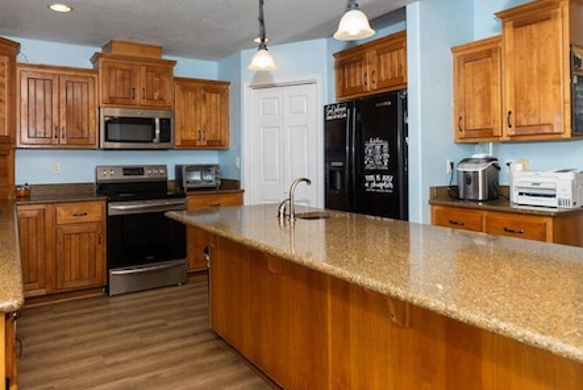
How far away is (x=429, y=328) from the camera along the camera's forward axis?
4.88 ft

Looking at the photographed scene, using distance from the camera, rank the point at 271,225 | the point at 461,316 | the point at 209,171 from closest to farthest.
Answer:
1. the point at 461,316
2. the point at 271,225
3. the point at 209,171

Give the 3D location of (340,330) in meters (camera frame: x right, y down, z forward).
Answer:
(0.19, 0.56, 1.84)

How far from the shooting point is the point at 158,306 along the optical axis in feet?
11.6

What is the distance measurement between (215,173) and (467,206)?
8.65 ft

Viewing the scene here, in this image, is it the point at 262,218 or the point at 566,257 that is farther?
the point at 262,218

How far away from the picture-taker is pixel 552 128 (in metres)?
3.01

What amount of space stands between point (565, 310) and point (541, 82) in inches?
99.0

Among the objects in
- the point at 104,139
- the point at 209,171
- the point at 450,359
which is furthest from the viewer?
the point at 209,171

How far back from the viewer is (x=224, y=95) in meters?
4.78

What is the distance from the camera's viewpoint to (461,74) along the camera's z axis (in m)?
3.50

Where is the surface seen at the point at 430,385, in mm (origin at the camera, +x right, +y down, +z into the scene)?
(452, 625, 1505)

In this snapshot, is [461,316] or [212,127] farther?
[212,127]

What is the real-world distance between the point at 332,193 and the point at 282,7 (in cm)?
180

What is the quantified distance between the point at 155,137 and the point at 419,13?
270cm

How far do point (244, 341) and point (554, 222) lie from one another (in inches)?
81.8

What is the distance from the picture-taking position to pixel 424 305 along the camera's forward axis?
1113 millimetres

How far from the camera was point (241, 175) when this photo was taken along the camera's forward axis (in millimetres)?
4707

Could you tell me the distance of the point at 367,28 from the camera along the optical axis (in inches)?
80.2

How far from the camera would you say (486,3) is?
11.7 ft

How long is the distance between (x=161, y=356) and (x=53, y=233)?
5.39 ft

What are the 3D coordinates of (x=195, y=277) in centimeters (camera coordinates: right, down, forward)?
(-102, 86, 437)

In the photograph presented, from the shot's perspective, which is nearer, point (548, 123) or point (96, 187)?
point (548, 123)
